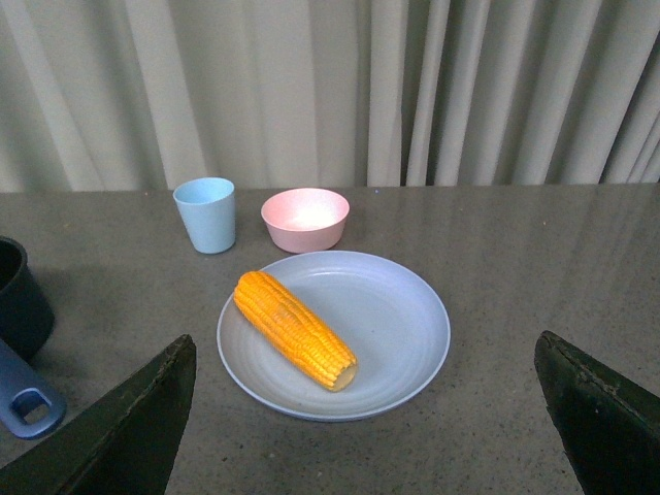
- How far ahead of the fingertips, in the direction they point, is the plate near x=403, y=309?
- 28cm.
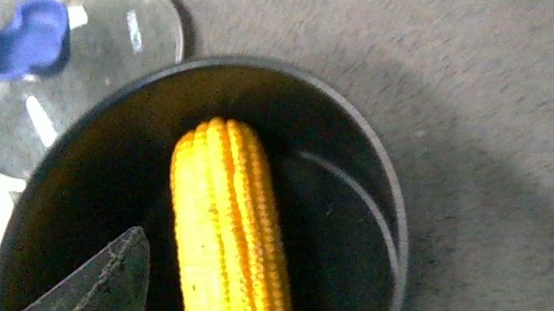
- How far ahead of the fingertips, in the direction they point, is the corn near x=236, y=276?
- 9cm.
